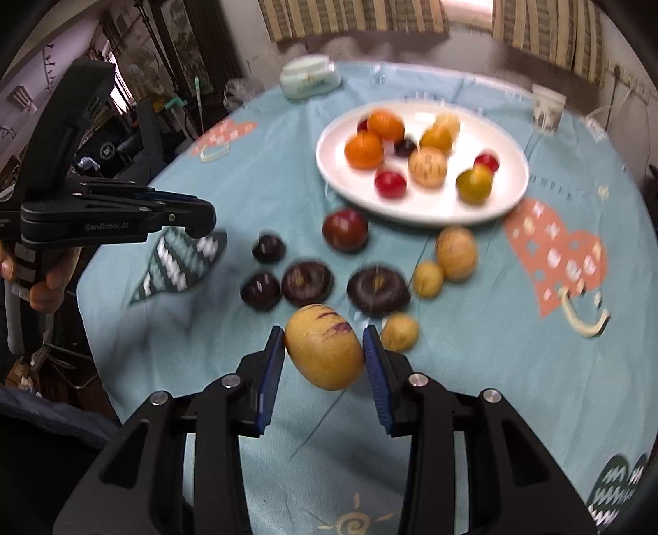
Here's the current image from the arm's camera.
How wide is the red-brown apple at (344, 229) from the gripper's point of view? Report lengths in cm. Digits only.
4.0
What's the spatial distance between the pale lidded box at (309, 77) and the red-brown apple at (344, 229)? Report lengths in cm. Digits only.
41.0
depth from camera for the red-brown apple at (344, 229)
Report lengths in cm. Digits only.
21.0
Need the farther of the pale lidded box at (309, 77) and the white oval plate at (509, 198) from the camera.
pale lidded box
